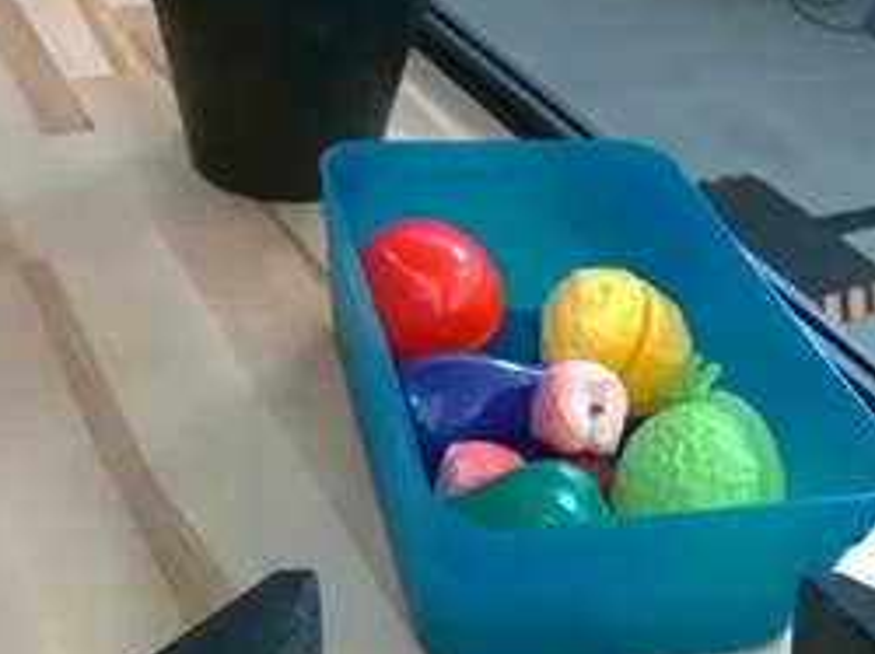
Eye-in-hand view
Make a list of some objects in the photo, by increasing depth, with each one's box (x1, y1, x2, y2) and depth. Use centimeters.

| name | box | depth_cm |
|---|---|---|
| dark green toy pepper | [448, 462, 609, 528] | 29.6 |
| pink toy | [438, 441, 525, 497] | 32.9 |
| pink toy | [528, 360, 626, 458] | 33.5 |
| purple toy eggplant | [399, 353, 546, 476] | 34.1 |
| red toy tomato | [360, 217, 504, 364] | 36.4 |
| yellow toy vegetable | [542, 269, 700, 416] | 36.5 |

